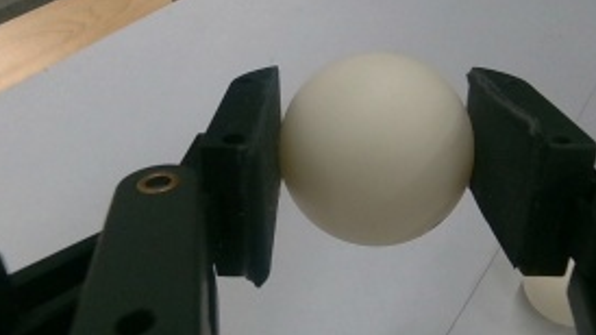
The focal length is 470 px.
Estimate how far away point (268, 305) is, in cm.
22.2
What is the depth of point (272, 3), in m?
0.386
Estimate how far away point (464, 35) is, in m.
0.378
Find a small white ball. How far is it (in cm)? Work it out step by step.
Pixel: (377, 142)
Endpoints: (281, 150), (473, 150)
Apparent span = 473 - 281 = 192 px
Actual span ≈ 4.2 cm
Depth = focal length · actual span / apparent span = 470 · 4.2 / 192 = 10.3 cm
